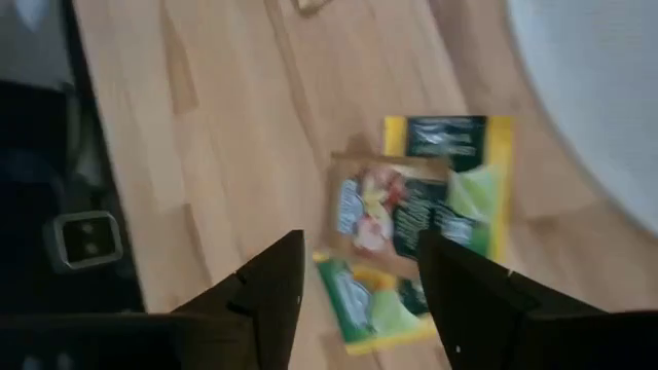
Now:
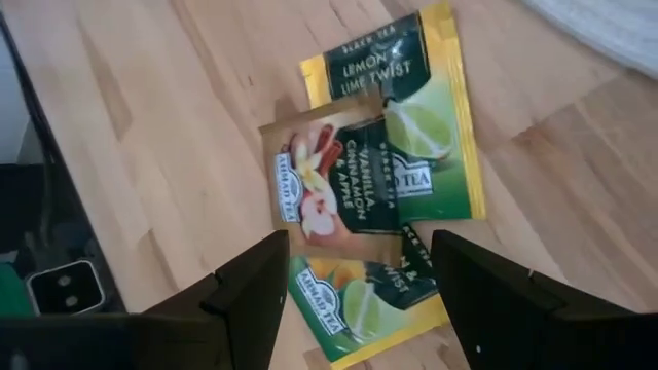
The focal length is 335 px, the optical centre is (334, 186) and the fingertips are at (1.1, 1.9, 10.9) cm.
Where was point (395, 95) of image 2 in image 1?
[454, 166]
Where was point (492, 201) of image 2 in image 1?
[506, 258]
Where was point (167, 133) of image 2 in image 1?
[233, 127]
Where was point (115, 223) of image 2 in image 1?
[146, 187]
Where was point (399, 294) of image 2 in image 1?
[417, 304]
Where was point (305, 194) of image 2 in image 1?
[365, 217]
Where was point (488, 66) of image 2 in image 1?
[527, 170]
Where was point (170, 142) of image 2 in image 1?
[234, 135]
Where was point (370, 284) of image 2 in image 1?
[397, 293]
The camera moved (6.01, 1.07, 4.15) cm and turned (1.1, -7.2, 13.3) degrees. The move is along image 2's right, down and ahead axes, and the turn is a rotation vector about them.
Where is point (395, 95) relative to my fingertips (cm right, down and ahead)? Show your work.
Match in image 1: (454, 166)
Lens distortion: small
With the camera's turn undone = (454, 166) rotated by (-1.1, 7.2, -13.3) degrees = (496, 138)
Parallax in x = 496 - 395 = 101 px
Pixels from centre = 496 - 334 = 162 px
Depth = (focal length × move right - pixels from centre × move ahead) / parallax = (335 × 6.01 - 162 × 4.15) / 101 = (2013.35 - 672.3) / 101 = 1341.05 / 101 = 13.3 cm
Right of the camera = (x - centre x) × depth / focal length = (395 - 334) × 13.3 / 335 = 2.4 cm
Down from the camera = (y - centre y) × depth / focal length = (95 - 186) × 13.3 / 335 = -3.6 cm
From the fingertips = (right, down, depth) - fingertips = (2.4, -3.6, 13.3) - (1.1, 1.9, 10.9) = (1.3, -5.5, 2.4) cm
Would closing now pinch that exact spot? no
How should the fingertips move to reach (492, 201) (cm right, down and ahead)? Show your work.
Match in image 1: (506, 258)
Lens distortion: small
With the camera's turn undone = (506, 258) rotated by (-1.1, 7.2, -13.3) degrees = (578, 221)
Parallax in x = 578 - 492 = 86 px
Pixels from centre = 578 - 334 = 244 px
Depth = (focal length × move right - pixels from centre × move ahead) / parallax = (335 × 6.01 - 244 × 4.15) / 86 = (2013.35 - 1012.6) / 86 = 1000.75 / 86 = 11.6 cm
Right of the camera = (x - centre x) × depth / focal length = (492 - 334) × 11.6 / 335 = 5.5 cm
Down from the camera = (y - centre y) × depth / focal length = (201 - 186) × 11.6 / 335 = 0.5 cm
From the fingertips = (right, down, depth) - fingertips = (5.5, 0.5, 11.6) - (1.1, 1.9, 10.9) = (4.4, -1.4, 0.7) cm
Would closing now pinch that exact spot? maybe
